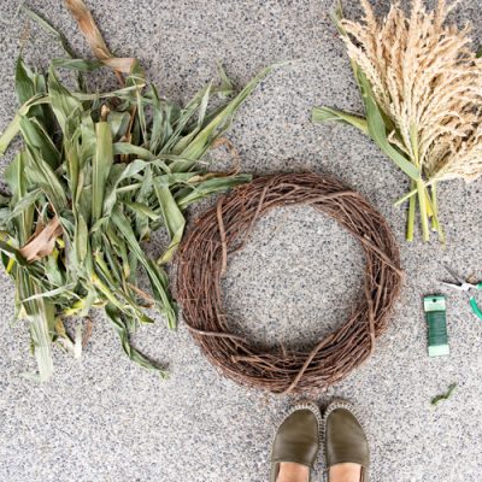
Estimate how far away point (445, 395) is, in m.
1.489
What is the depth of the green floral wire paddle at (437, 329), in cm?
145.7
